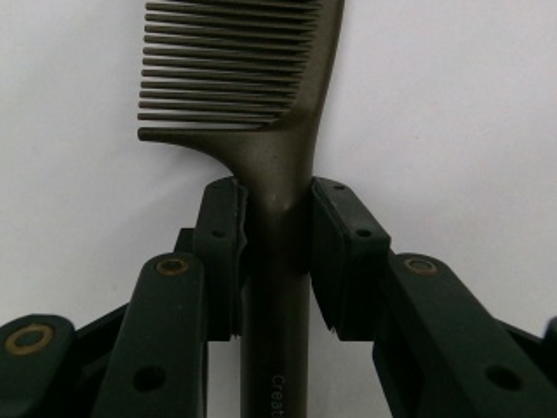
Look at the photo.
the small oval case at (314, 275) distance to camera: Not visible.
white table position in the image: (491, 114)
